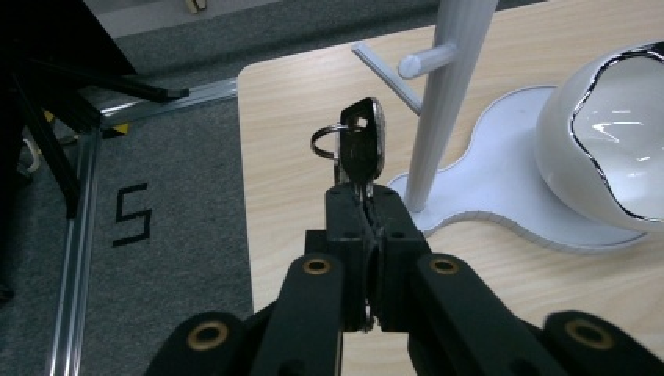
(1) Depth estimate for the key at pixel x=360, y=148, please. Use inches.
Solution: Approx. 4 inches
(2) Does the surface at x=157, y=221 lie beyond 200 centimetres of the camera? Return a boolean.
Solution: False
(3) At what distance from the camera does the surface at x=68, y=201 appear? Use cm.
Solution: Approx. 104 centimetres
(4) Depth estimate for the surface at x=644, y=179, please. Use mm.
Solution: Approx. 280 millimetres
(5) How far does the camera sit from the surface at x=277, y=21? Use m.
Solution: Approx. 1.37 metres
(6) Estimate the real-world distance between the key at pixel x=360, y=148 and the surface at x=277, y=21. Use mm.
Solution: Approx. 1442 millimetres
